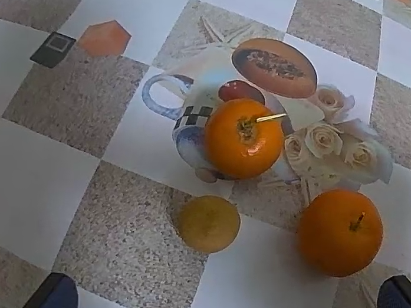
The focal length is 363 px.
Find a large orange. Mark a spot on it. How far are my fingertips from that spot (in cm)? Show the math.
Where the fingertips would meet: pixel (223, 263), depth ≈ 13.1 cm
Large orange: pixel (339, 232), depth ≈ 14.7 cm
Ahead = object depth - fingertip depth = 14.7 - 13.1 = 1.6 cm
Right of the fingertips ≈ 4.9 cm
Down from the fingertips ≈ -0.8 cm
Distance = sqrt(ahead^2 + right^2 + down^2) = sqrt(1.6^2 + 4.9^2 + (-0.8)^2) = 5.2 cm
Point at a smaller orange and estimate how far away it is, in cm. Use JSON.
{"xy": [245, 138], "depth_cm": 15.7}
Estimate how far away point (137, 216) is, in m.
0.17
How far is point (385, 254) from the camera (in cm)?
18.0
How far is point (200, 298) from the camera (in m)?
0.16
